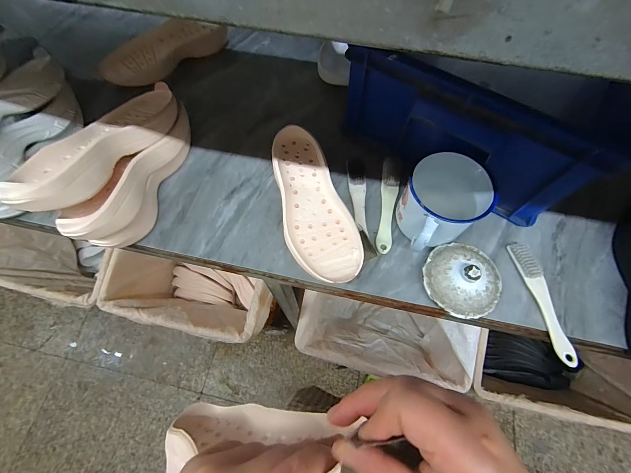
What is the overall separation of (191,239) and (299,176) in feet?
0.621

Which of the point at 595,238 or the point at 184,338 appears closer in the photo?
the point at 595,238

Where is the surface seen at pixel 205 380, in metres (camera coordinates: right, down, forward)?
(-0.464, 0.607, 1.256)

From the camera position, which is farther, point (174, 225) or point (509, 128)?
point (174, 225)

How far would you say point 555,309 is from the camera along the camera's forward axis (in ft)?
1.329

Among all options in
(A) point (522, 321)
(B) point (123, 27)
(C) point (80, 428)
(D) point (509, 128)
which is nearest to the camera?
(D) point (509, 128)

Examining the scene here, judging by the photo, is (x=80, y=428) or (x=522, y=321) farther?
(x=80, y=428)

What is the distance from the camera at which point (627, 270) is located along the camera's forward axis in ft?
1.337

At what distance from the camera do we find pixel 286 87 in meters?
0.571

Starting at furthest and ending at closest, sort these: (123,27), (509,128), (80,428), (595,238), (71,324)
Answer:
(71,324), (80,428), (123,27), (595,238), (509,128)

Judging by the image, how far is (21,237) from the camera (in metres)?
1.037

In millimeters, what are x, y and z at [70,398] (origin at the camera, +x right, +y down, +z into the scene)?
(-1026, 680, 1244)

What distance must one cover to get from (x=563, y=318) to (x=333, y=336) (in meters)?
0.630

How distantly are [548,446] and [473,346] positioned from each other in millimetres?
780

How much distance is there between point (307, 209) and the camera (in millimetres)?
440

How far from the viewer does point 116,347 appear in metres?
1.320

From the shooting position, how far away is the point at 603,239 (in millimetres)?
448

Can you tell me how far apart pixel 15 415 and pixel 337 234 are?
1676mm

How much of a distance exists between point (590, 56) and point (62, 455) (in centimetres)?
178.2

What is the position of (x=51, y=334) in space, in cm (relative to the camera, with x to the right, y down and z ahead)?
(-120.3, 44.6, 135.5)

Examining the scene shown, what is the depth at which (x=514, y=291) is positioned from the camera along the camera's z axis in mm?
412

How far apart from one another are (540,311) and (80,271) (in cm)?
153.4

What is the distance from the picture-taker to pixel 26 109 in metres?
0.432
